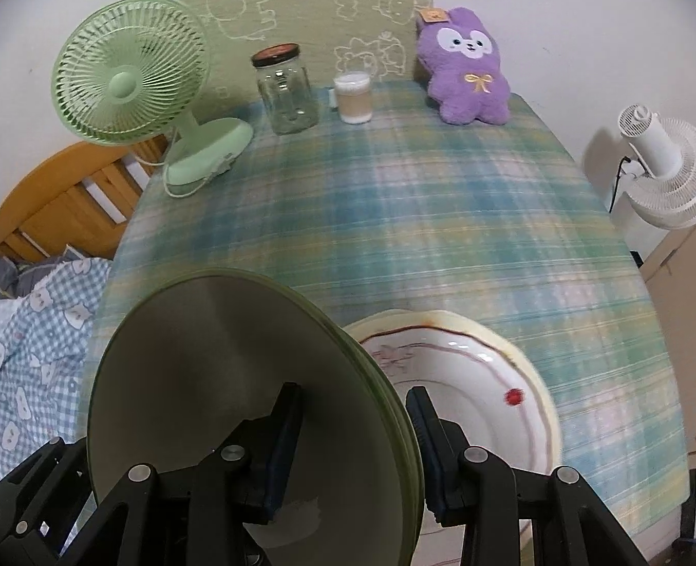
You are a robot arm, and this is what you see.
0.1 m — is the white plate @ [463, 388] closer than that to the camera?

No.

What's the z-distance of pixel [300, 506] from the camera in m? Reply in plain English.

0.109 m from the camera.

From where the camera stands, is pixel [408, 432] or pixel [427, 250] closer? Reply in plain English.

Pixel [408, 432] is closest.

